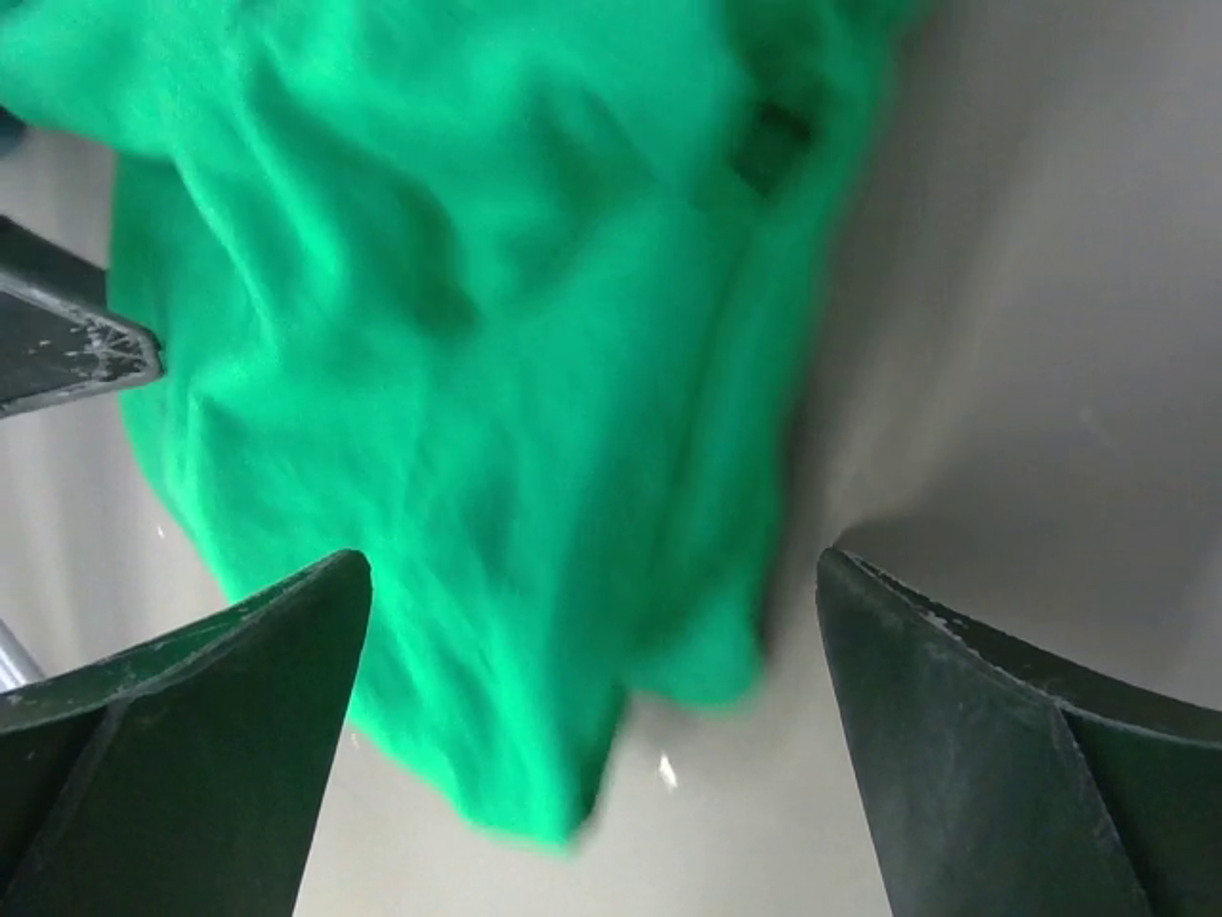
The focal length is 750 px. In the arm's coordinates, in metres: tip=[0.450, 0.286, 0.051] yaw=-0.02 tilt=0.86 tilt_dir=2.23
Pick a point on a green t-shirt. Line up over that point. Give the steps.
Green t-shirt: at (478, 346)
Going straight down, the gripper lands at: (592, 566)
Error right in the picture ≈ -0.016 m
Error up in the picture ≈ 0.043 m
Picture right, in the arm's axes = (cos(yaw), sin(yaw)) = (cos(-0.02), sin(-0.02)) = (1.000, -0.020)
Picture up, in the arm's axes = (-sin(yaw), cos(yaw)) = (0.020, 1.000)
Move = error right * picture right + error up * picture up = -0.016 * (1.000, -0.020) + 0.043 * (0.020, 1.000) = (-0.015, 0.043) m
Goal = tip + move = (0.450, 0.286) + (-0.015, 0.043) = (0.435, 0.329) m
Length of the move = sqrt((-0.015)^2 + 0.043^2) = 0.046 m
Lined up to begin with (within 0.02 m)? 0.046 >= 0.02, so no
